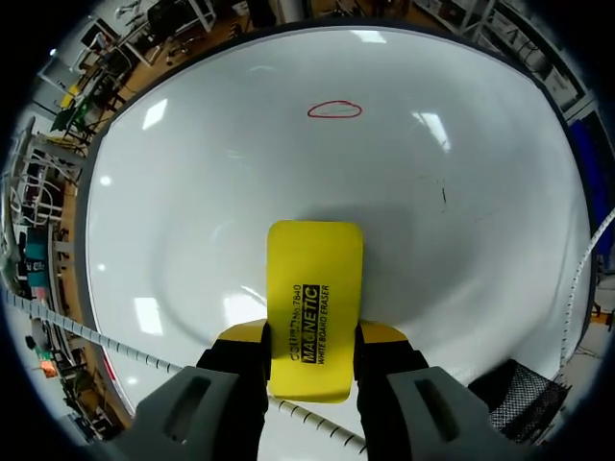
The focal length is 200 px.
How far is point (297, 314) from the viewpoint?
89 millimetres

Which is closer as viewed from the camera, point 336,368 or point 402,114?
point 336,368

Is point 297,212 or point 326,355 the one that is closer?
point 326,355

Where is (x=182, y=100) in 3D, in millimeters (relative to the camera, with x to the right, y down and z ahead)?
(-149, -154, 157)

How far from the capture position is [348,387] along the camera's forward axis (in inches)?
3.29

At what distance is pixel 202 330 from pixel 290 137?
16.3 cm

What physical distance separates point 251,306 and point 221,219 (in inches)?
2.56

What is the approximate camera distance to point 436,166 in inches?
4.84

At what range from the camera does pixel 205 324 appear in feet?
0.426

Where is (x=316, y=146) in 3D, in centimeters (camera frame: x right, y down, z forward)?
(0.3, -6.2, 13.3)

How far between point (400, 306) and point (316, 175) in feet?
0.338

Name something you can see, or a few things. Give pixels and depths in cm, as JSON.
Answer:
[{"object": "yellow block-shaped eraser", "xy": [316, 279], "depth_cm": 9.0}, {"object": "glossy white whiteboard", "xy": [184, 192], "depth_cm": 14.2}]

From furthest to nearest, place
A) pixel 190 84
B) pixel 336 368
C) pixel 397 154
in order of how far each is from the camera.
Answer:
pixel 190 84 > pixel 397 154 > pixel 336 368

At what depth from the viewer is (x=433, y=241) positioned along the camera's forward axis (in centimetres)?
11.9

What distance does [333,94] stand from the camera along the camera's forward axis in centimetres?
13.6

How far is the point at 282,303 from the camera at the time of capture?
9.0 centimetres

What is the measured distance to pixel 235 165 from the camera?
0.138 metres

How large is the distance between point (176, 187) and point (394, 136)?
182 mm
